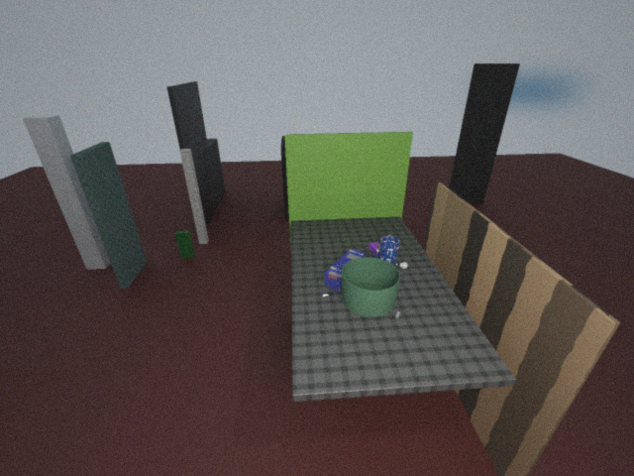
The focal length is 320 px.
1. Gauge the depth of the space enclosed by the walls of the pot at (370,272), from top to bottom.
11.3 cm
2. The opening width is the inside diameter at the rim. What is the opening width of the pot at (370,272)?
19.9 cm
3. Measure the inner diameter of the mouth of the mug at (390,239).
7.1 cm
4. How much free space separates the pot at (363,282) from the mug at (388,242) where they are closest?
12.3 cm
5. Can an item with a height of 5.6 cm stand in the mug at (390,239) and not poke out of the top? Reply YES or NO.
YES
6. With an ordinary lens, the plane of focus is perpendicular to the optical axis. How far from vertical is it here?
29°
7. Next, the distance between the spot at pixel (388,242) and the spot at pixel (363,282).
25.4 cm
